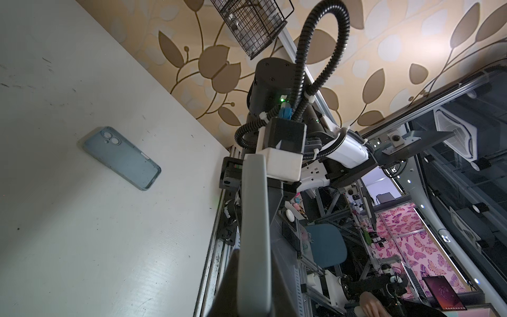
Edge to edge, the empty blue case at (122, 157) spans 7.5cm.
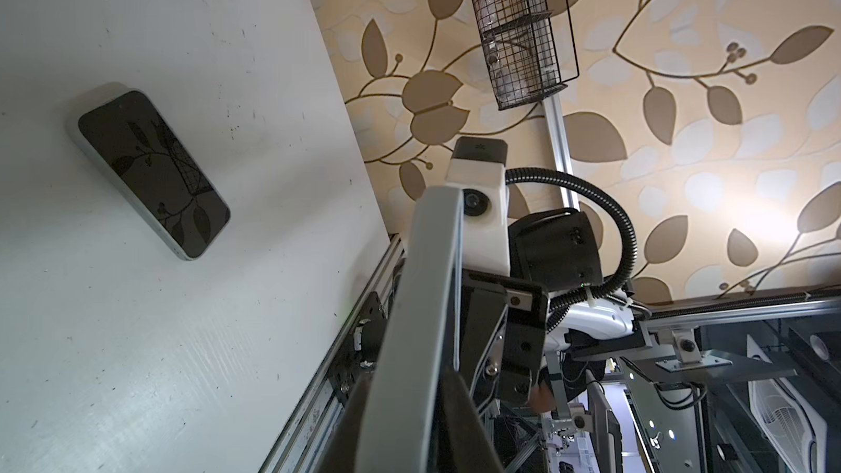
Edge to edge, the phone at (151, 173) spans 7.0cm.
